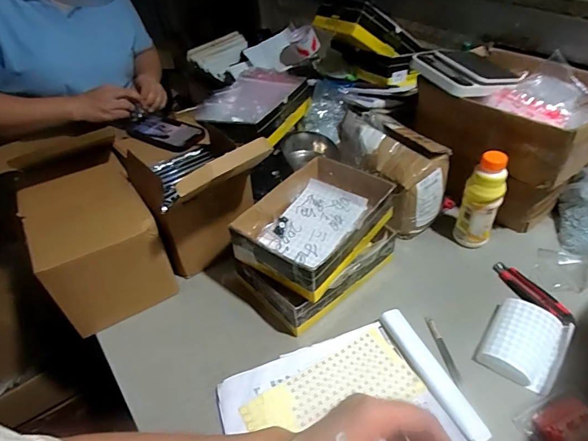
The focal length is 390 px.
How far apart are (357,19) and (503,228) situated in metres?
0.55

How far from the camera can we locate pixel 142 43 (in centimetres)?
104.8

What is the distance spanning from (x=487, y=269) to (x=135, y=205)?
0.63 meters

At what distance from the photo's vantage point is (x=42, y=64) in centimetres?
78.9

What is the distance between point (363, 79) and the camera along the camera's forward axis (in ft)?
3.37

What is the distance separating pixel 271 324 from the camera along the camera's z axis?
0.65m

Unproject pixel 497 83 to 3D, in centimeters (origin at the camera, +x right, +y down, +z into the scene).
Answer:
(40.1, -26.8, 75.3)

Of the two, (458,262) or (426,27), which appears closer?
(458,262)

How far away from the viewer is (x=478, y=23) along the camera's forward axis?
35.74 inches

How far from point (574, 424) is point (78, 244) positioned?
71.1cm

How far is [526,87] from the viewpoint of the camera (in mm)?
756

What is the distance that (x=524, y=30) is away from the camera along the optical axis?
0.80 meters

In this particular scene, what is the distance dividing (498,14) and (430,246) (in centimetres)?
54.2

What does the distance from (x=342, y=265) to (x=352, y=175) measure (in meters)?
0.20

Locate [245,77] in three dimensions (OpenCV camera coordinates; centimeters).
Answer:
(-11.6, -34.5, 95.8)

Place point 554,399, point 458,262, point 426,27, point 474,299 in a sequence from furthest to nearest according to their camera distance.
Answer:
point 426,27, point 458,262, point 474,299, point 554,399

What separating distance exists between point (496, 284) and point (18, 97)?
956 mm

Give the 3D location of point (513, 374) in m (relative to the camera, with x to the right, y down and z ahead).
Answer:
(0.319, 0.222, 0.545)

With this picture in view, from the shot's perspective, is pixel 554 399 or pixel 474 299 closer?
pixel 554 399

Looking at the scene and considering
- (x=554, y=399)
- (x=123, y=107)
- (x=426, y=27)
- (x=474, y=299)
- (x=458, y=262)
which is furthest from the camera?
(x=426, y=27)

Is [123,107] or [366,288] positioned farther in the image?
[123,107]

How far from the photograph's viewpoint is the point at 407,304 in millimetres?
666

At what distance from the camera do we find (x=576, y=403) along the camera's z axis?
49.8 centimetres
